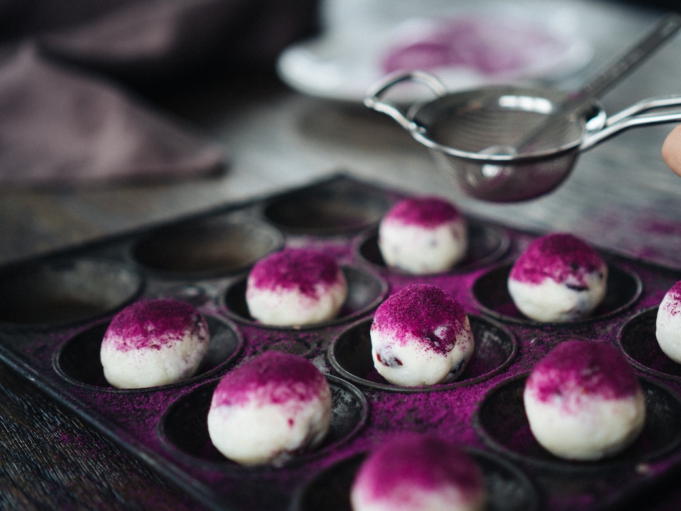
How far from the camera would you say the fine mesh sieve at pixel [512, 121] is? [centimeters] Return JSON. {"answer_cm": 44.9}
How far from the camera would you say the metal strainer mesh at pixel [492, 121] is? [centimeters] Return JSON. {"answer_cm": 44.9}
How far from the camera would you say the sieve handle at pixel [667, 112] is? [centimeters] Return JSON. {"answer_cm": 34.8}
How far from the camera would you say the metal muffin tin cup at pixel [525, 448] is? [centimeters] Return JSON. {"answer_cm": 33.4}
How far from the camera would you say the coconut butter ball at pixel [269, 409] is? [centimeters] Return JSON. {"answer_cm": 32.4}
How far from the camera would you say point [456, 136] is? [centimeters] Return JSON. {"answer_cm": 43.8}
